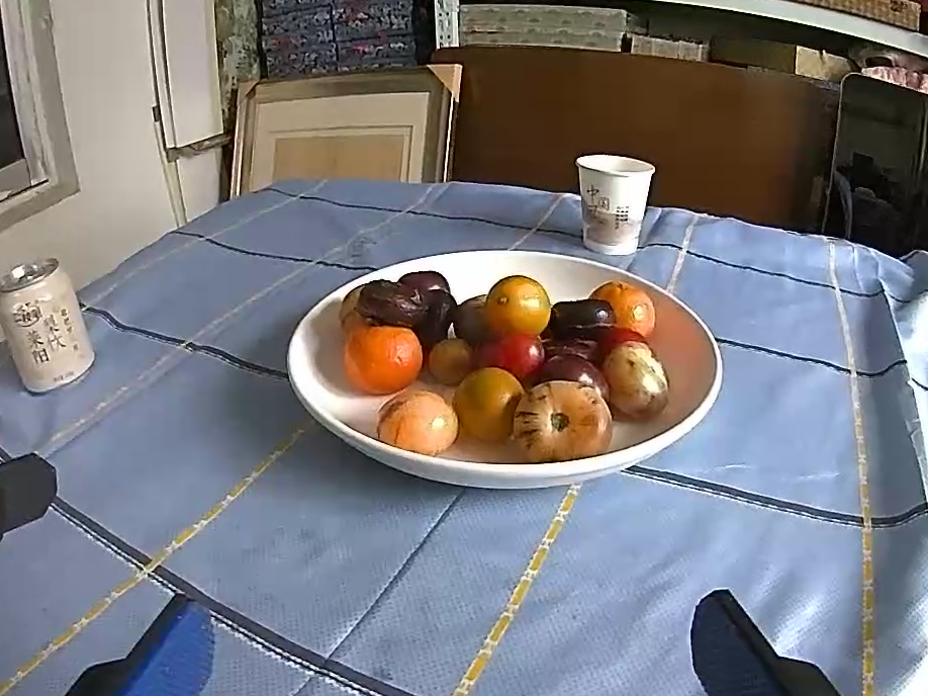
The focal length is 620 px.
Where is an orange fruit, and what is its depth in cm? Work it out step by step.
Pixel: (380, 355)
Edge pixels: (344, 360), (423, 360)
Apparent size = 423 − 344 = 79 px
Real size ≈ 4.5 cm
Depth = focal length × real size / apparent size = 620 × 4.5 / 79 = 35.3 cm
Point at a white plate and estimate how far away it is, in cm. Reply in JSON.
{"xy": [683, 342], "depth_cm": 38.1}
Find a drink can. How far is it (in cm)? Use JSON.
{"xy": [37, 305], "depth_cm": 36.9}
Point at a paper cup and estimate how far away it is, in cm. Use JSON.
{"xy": [616, 186], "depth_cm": 52.0}
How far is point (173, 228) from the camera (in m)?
1.554
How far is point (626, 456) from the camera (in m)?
0.277
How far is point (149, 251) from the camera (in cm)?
59.5
